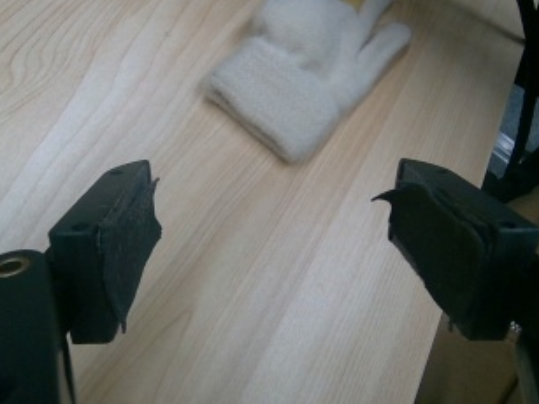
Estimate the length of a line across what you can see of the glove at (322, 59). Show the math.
Physical size: about 9.1 cm
Opposite edges: (260, 9), (365, 95)
Apparent size = sqrt((365 - 260)^2 + (95 - 9)^2) = 136 px
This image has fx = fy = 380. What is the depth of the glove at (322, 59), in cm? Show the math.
Distance from the camera = focal length * physical size / apparent size = 380 * 9.1 / 136 = 25.4 cm
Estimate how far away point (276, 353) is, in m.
0.187
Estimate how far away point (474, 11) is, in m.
0.344
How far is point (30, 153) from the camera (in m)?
0.192
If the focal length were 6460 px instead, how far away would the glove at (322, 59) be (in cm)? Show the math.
Distance from the camera = focal length * physical size / apparent size = 6460 * 9.1 / 136 = 432.2 cm
